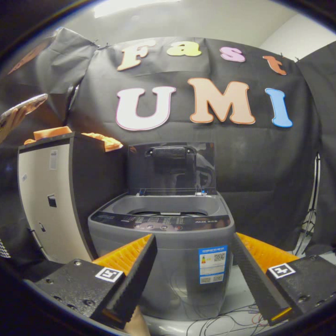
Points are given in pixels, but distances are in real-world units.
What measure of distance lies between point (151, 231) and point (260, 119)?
70.3 cm

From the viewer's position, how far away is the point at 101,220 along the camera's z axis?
31.3 cm

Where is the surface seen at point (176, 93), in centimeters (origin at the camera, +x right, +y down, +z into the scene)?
(2.2, -39.4, 62.6)

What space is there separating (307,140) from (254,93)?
0.434m

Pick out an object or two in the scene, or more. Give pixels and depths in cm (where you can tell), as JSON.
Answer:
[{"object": "tall pale cabinet", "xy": [47, 200]}, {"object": "dark control strip", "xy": [162, 221], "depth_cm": 30.7}, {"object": "grey top-loading washer", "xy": [173, 247], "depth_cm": 24.6}, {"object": "lid", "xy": [170, 167], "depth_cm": 57.3}, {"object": "phone", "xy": [34, 103]}]

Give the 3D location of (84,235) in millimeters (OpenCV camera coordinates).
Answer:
(-212, 179, 296)

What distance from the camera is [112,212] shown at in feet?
1.247

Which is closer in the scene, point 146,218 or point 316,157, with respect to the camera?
point 146,218

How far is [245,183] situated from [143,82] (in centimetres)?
73.8

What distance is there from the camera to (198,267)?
0.798 feet

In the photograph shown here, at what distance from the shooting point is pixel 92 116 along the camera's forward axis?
26.13 inches

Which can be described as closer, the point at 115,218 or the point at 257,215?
the point at 115,218

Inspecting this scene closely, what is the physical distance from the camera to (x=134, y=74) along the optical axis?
651 mm

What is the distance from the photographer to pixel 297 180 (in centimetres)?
60.1

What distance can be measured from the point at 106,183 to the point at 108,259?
1.302ft

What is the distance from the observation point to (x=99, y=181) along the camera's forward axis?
40.9 centimetres

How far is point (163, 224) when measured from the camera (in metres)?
0.289

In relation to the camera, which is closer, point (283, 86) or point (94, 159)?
point (94, 159)
